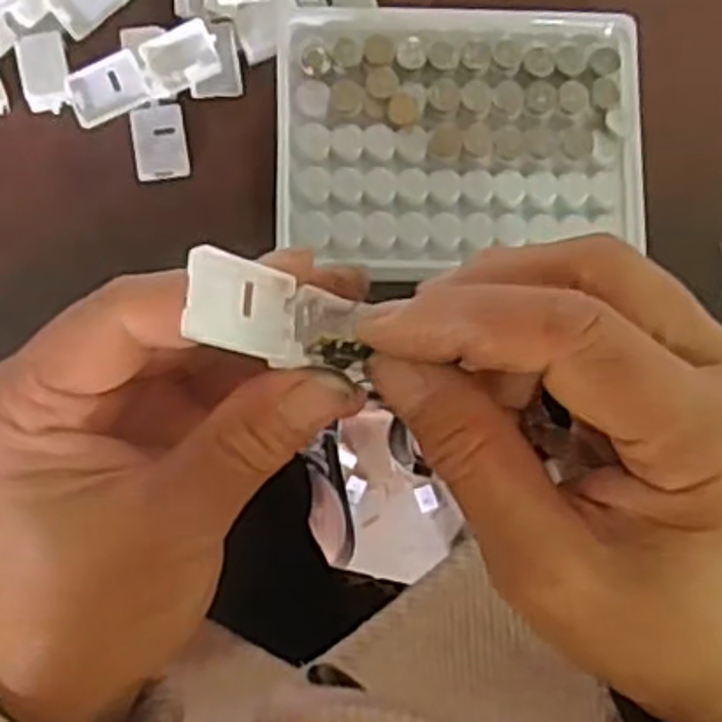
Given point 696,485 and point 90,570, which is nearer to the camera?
point 696,485

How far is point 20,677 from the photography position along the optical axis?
24.3 centimetres

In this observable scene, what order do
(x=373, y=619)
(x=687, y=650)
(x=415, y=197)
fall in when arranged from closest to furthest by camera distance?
(x=687, y=650)
(x=415, y=197)
(x=373, y=619)

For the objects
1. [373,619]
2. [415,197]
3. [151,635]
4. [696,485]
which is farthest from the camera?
[373,619]

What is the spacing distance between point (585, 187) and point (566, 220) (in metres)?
0.015

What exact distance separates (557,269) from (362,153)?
15.4cm

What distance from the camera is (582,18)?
36.7 cm

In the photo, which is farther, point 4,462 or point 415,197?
point 415,197

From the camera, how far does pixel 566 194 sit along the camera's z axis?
358 mm

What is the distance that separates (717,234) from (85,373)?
26.1cm

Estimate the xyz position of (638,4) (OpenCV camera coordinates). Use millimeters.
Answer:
(110, -142, 397)

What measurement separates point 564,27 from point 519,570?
0.229 meters

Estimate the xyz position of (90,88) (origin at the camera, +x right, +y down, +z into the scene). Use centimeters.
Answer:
(-9.8, -9.8, 35.7)

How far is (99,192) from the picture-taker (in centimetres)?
36.7

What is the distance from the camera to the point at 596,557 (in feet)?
0.698

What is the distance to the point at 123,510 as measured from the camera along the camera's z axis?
230 millimetres

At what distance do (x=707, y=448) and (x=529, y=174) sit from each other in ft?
0.593

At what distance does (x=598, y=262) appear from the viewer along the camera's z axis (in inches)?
8.45

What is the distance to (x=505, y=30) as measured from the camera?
1.195 ft

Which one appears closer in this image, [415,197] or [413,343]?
[413,343]

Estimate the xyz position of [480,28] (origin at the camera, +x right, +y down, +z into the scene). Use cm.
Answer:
(4.4, -12.1, 36.4)

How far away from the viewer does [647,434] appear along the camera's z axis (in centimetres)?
19.9

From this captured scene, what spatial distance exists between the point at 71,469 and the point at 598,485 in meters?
0.120
